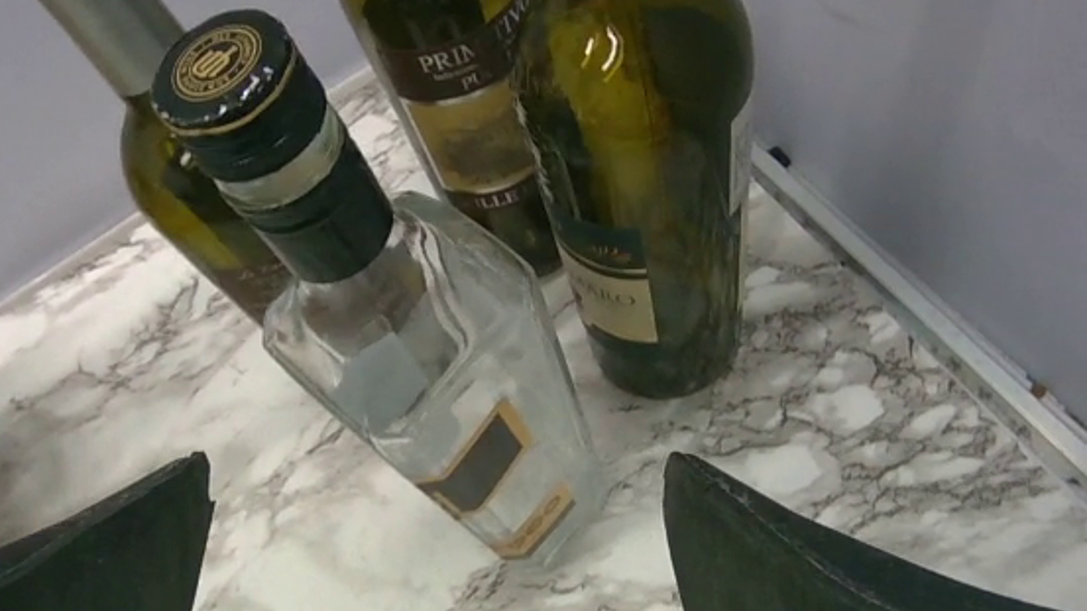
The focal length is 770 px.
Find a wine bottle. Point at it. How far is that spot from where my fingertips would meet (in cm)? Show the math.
Where the fingertips would meet: at (433, 478), depth ≈ 14.9 cm
Wine bottle: at (635, 71), depth ≈ 21.3 cm
Forward = object depth − fingertip depth = 21.3 − 14.9 = 6.4 cm
Right of the fingertips ≈ 5.4 cm
Down from the fingertips ≈ -10.4 cm
Straight-line distance = √(forward² + right² + down²) = √(6.4² + 5.4² + (-10.4)²) = 13.4 cm
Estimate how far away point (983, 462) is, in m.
0.329
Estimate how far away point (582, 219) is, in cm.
25.9
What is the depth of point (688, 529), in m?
0.131
